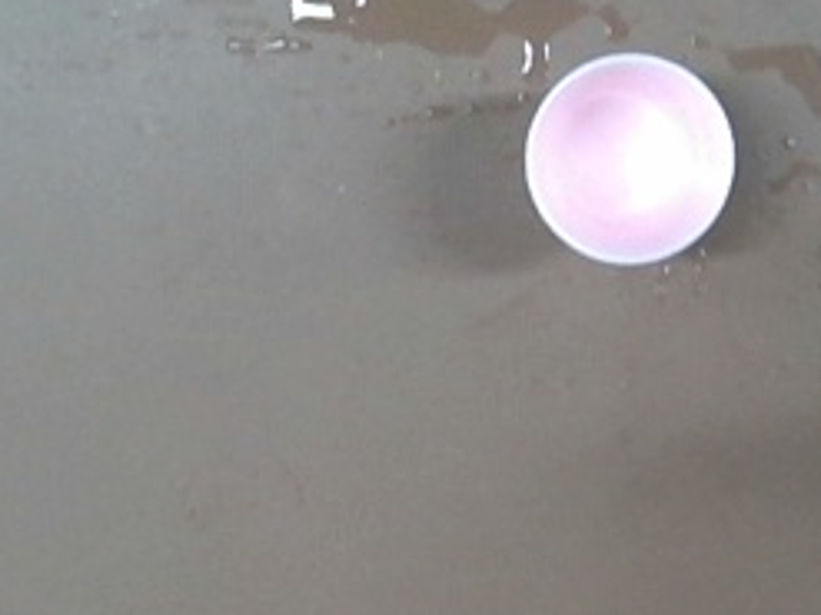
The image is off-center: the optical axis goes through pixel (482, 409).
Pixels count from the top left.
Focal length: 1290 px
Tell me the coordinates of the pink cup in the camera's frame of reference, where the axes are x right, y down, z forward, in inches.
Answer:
(2.2, -3.8, 19.6)
